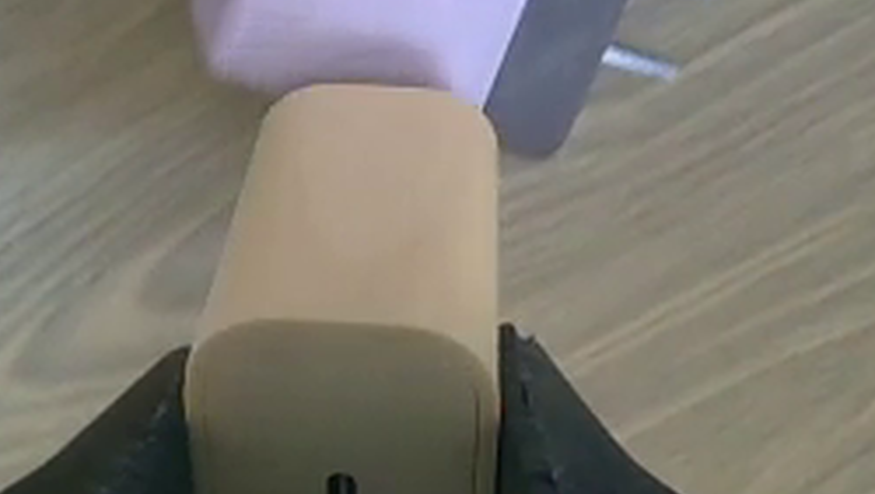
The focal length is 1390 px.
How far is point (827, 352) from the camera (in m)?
0.238
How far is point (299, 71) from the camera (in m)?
0.160
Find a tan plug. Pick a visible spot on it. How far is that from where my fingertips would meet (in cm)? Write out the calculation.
Where the fingertips would meet: at (354, 379), depth ≈ 14.9 cm
Tan plug: at (344, 436), depth ≈ 12.0 cm
Ahead = object depth − fingertip depth = 12.0 − 14.9 = -2.9 cm
Right of the fingertips ≈ 0.0 cm
Down from the fingertips ≈ 0.1 cm
Total distance = √(ahead² + right² + down²) = √((-2.9)² + 0.0² + 0.1²) = 2.9 cm
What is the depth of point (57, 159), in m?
0.183
